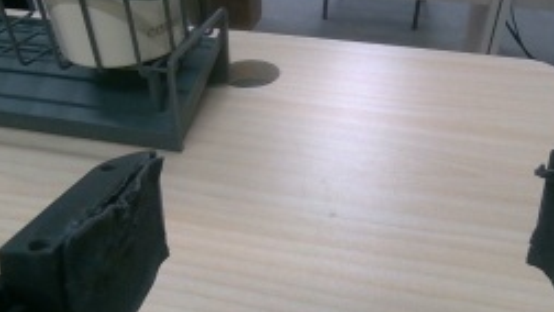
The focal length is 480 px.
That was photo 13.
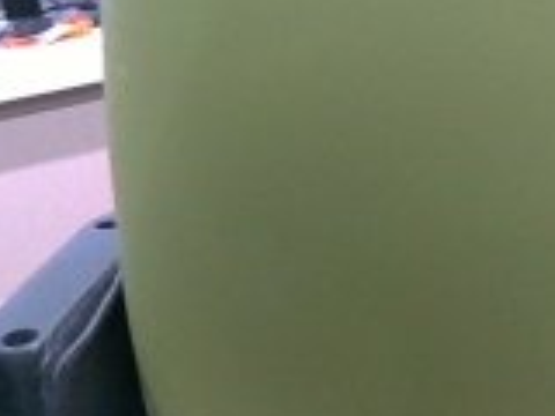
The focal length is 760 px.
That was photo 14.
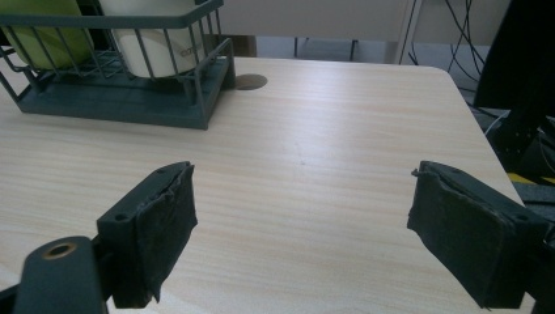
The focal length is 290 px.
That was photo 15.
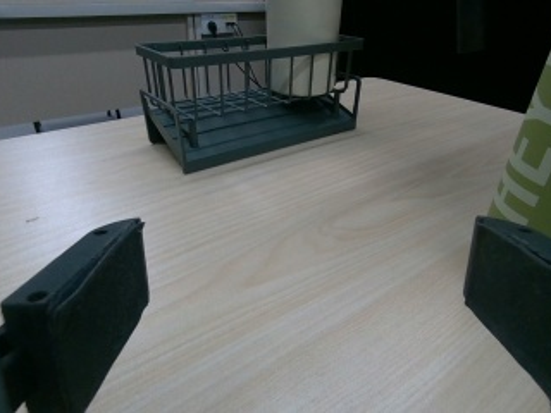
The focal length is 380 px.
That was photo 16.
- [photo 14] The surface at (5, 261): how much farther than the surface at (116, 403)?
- 1.339 m
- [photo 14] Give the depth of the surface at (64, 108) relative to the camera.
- 1.351 m
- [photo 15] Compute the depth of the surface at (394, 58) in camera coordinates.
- 1.466 m
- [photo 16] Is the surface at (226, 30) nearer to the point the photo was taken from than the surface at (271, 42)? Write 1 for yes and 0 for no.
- 0
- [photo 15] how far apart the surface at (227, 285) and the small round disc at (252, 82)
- 0.266 m
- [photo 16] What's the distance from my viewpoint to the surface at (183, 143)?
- 0.340 m
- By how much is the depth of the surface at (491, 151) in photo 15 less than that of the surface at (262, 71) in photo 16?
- 1.571 m
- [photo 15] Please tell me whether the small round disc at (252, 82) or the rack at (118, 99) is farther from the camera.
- The small round disc
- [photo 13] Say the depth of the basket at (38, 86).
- 0.326 m
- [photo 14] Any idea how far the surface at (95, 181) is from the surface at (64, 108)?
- 0.146 m
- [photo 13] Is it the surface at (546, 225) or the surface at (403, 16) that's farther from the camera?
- The surface at (403, 16)
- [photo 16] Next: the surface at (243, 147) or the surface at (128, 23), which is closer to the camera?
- The surface at (243, 147)
